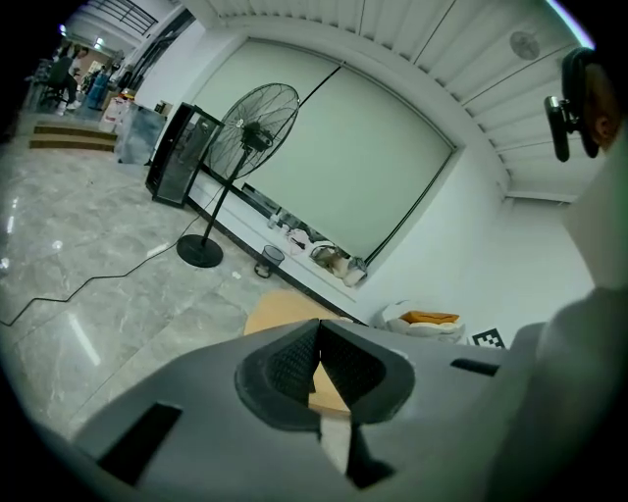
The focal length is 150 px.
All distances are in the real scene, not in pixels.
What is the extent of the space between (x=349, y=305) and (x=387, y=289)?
1.459 feet

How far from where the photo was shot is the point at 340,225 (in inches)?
62.35

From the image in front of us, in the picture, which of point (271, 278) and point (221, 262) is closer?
point (221, 262)

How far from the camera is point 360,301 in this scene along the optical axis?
1.551 m

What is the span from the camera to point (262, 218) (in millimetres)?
1575

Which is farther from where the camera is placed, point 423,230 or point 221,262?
point 423,230

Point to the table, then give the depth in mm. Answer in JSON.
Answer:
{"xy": [274, 313], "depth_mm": 542}

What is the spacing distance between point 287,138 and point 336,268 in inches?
57.62

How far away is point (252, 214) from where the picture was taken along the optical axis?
1.513 metres

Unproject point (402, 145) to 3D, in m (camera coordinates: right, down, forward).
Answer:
(0.948, -1.138, 1.270)

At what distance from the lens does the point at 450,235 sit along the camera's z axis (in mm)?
1282

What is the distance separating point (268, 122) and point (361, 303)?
2245 millimetres

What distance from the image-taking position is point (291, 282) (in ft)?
5.112

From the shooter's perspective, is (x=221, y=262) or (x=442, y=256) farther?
(x=442, y=256)

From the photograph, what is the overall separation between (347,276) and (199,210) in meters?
1.806

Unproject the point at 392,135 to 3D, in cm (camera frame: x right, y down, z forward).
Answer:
(82.3, -123.2, 125.0)

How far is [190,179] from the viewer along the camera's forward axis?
117.2 cm

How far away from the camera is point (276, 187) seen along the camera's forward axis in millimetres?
1483
